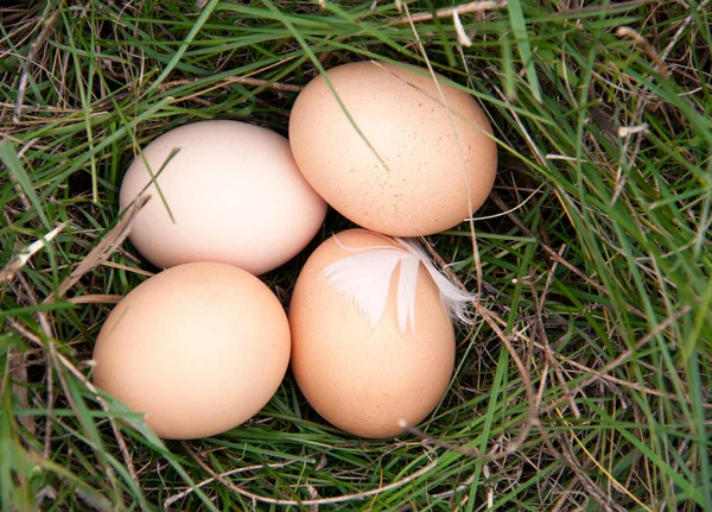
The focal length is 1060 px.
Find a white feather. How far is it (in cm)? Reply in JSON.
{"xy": [379, 276], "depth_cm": 28.5}
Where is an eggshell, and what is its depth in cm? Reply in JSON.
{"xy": [366, 353], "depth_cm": 27.9}
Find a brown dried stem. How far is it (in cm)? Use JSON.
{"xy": [309, 501], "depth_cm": 27.8}
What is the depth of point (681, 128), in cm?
29.8
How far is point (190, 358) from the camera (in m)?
0.263
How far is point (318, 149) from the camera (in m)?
0.280
